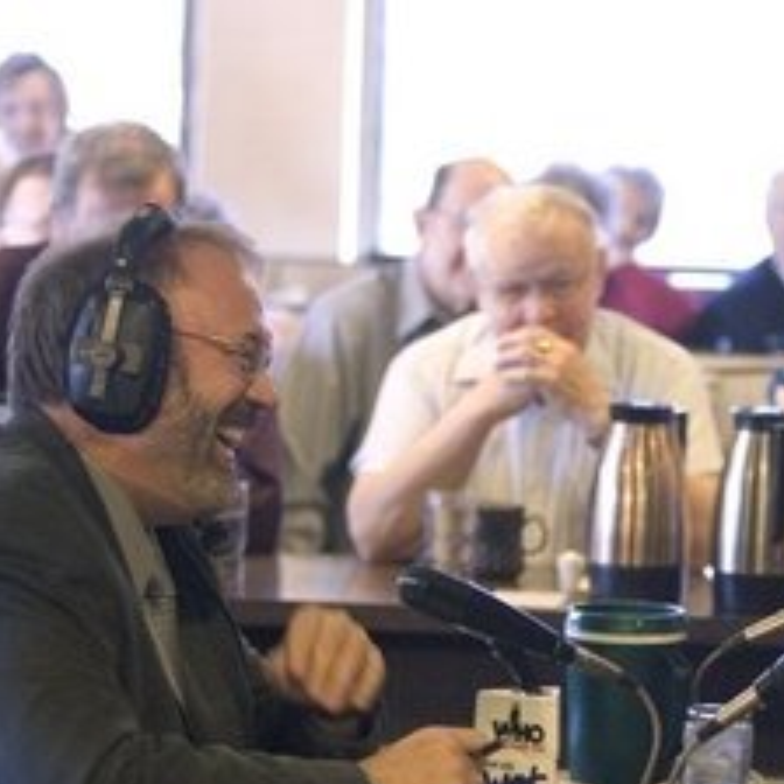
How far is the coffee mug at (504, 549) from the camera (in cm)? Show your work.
Edge pixels: (508, 502), (508, 588)
Physical size across the view ≈ 12.1 cm
Apparent size = 588 - 502 = 86 px
Focal length ≈ 3270 px
Distance = focal length * physical size / apparent size = 3270 * 12.1 / 86 = 460.1 cm
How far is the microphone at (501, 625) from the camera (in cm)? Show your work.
Edge pixels: (415, 566), (632, 684)
Physical size across the view ≈ 21.4 cm
Apparent size = sqrt((632 - 415)^2 + (684 - 566)^2) = 247 px
Distance = focal length * physical size / apparent size = 3270 * 21.4 / 247 = 283.3 cm
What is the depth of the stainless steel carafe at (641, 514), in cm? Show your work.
Edge pixels: (642, 402), (634, 601)
Physical size across the view ≈ 27.2 cm
Apparent size = sqrt((642 - 634)^2 + (601 - 402)^2) = 199 px
Distance = focal length * physical size / apparent size = 3270 * 27.2 / 199 = 447.0 cm
